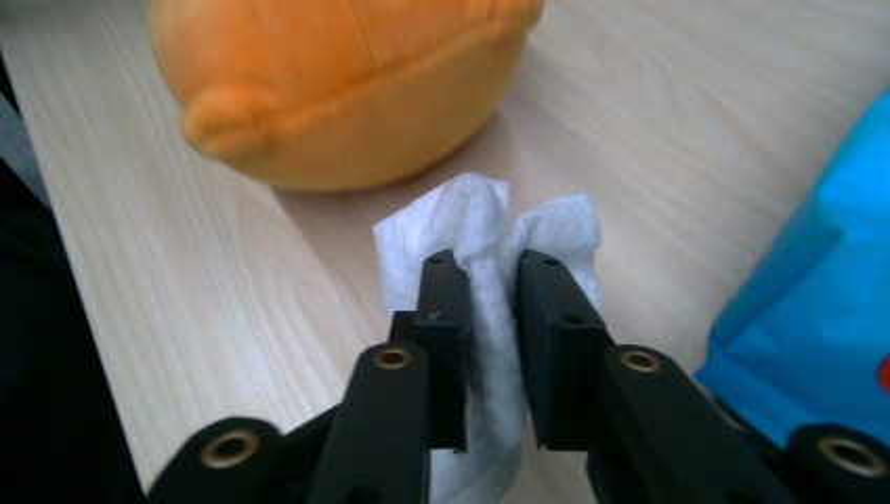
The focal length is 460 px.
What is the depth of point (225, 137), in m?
0.12
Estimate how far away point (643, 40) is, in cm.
21.7
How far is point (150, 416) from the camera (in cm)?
14.7
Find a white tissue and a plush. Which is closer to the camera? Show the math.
White tissue: at (456, 217), depth: about 9.5 cm
Plush: at (332, 91), depth: about 12.5 cm
Compare the depths: 9.5 < 12.5
Closer to the camera: white tissue
